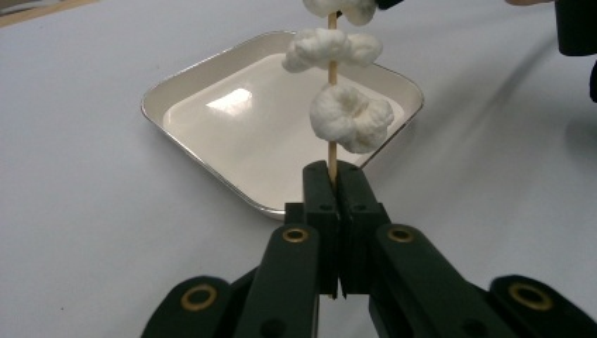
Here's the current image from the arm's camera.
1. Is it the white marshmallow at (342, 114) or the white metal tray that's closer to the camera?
white marshmallow
